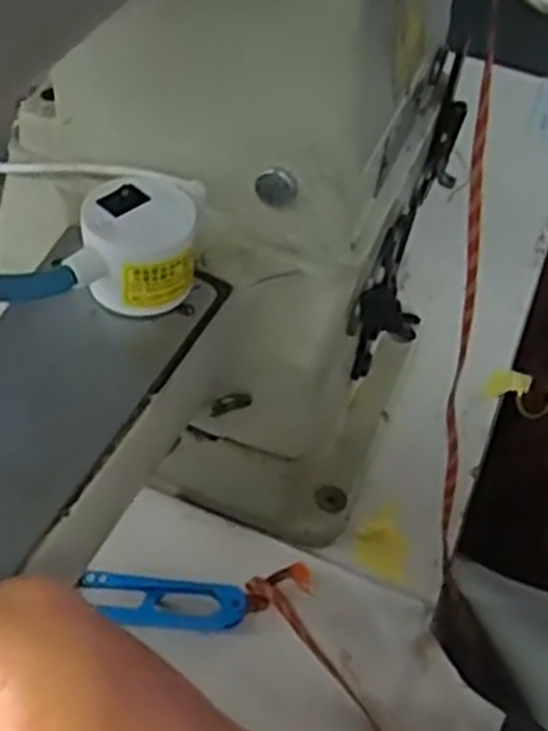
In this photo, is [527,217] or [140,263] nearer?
[140,263]

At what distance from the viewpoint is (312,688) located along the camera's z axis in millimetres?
353

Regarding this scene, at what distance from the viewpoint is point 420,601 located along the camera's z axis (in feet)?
1.301

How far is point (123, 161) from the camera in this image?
1.084ft

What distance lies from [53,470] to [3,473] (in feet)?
0.045

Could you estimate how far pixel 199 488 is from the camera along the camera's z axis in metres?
0.427

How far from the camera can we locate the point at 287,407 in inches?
14.20

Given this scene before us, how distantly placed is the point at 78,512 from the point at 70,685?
0.086 meters

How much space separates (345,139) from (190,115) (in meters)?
0.054

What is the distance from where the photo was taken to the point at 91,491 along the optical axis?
261mm

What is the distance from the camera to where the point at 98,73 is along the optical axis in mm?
311

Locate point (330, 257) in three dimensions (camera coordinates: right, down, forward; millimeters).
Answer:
(20, -39, 323)

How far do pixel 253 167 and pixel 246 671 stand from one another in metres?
0.199

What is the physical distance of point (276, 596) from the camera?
370mm

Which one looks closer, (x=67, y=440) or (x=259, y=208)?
(x=67, y=440)

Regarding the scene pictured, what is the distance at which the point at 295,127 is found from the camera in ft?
0.966

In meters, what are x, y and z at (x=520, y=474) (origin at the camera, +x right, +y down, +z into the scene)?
(0.155, 0.068, 0.558)

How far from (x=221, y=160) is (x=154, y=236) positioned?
0.151 feet

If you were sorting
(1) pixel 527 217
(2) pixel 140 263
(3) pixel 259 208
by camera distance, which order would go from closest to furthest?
(2) pixel 140 263 → (3) pixel 259 208 → (1) pixel 527 217

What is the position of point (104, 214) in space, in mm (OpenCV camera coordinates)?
(-54, -48, 284)

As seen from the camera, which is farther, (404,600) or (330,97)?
(404,600)

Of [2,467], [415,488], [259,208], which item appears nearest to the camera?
[2,467]

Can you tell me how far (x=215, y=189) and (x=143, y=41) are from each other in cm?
5.5
